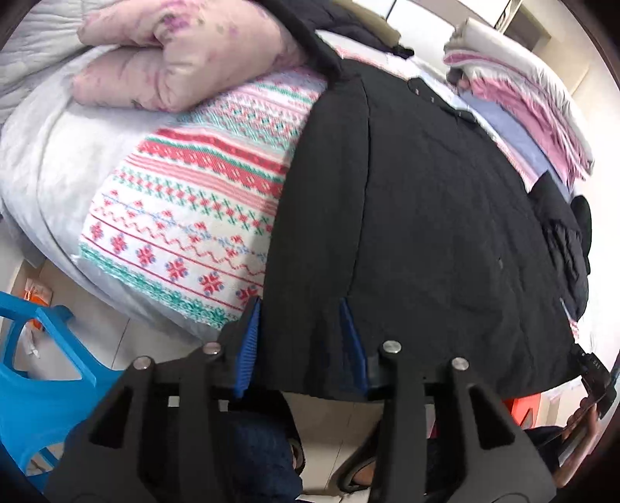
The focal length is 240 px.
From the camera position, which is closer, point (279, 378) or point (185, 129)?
point (279, 378)

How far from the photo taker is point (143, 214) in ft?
0.55

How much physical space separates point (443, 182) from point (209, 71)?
31.3 cm

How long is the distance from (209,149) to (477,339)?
13.18 inches

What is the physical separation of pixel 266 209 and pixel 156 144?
0.455 ft

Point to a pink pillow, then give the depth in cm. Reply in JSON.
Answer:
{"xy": [186, 66], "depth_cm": 16.1}

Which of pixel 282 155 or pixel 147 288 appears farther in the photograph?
pixel 282 155

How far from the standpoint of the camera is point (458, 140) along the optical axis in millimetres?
370

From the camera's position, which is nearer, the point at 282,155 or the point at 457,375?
the point at 457,375

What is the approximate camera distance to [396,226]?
20.9 centimetres

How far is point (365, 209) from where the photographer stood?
205 millimetres

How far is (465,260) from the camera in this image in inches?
8.62

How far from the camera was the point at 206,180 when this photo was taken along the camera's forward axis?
0.635ft

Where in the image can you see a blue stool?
(35, 372)

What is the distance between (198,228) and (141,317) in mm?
96

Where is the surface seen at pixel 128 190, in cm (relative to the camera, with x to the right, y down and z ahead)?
(-15.6, -5.0, 17.0)

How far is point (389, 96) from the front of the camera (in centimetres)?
35.3

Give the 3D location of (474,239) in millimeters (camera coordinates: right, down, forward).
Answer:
(213, -8, 237)

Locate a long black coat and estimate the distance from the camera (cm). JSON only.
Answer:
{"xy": [419, 201], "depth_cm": 23.4}

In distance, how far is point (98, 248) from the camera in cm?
14.7
